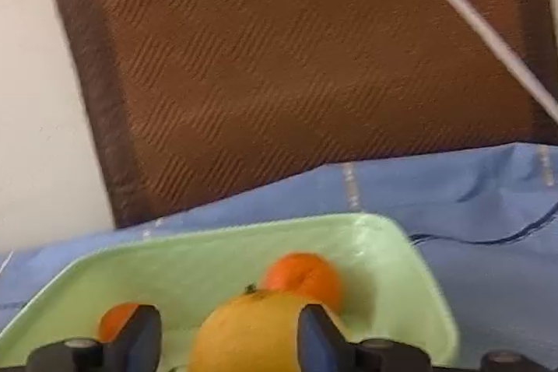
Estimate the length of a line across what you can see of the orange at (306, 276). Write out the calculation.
Actual span ≈ 3.8 cm
Endpoints: (270, 265), (343, 288)
Span in the image = √((343 - 270)² + (288 - 265)²) = 77 px
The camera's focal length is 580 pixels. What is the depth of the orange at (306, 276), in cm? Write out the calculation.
Distance = focal length · actual span / span in the image = 580 · 3.8 / 77 = 28.6 cm
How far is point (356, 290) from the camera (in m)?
0.288
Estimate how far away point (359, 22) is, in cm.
41.8
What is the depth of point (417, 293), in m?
0.218
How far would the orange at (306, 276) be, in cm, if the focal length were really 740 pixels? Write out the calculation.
Distance = focal length · actual span / span in the image = 740 · 3.8 / 77 = 36.5 cm
